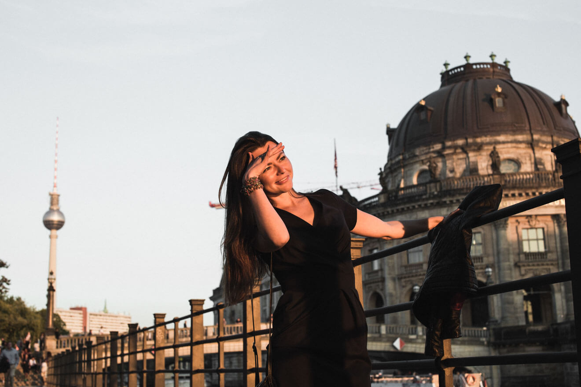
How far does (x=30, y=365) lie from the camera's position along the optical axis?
95.2 ft

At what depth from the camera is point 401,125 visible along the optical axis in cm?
5519

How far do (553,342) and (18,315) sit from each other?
54.7 metres

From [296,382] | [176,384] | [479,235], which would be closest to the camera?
[296,382]

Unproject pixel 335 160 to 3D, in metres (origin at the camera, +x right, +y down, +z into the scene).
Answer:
(4.65, -3.41, 71.12)

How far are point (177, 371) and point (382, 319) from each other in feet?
150

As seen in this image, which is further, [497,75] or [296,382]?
[497,75]

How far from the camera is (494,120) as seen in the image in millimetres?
49750

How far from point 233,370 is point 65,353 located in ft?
49.1

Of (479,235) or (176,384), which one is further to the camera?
(479,235)

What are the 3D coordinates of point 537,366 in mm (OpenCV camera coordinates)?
(13958, 9807, 38594)

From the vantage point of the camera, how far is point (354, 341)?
9.57ft

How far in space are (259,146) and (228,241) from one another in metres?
0.47

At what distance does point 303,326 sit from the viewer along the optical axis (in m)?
2.92

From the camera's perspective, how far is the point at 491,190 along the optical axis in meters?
3.41

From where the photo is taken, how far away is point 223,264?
3.31 m

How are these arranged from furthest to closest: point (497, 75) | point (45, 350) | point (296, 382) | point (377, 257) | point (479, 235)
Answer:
point (497, 75) → point (479, 235) → point (45, 350) → point (377, 257) → point (296, 382)

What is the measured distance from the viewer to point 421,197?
4631cm

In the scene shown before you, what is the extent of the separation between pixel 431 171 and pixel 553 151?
153 ft

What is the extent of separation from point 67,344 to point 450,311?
149ft

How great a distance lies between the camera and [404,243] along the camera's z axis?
3.83 meters

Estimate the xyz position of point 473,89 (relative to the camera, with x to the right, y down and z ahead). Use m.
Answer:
(14.01, -7.97, 52.34)

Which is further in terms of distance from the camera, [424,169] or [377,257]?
[424,169]
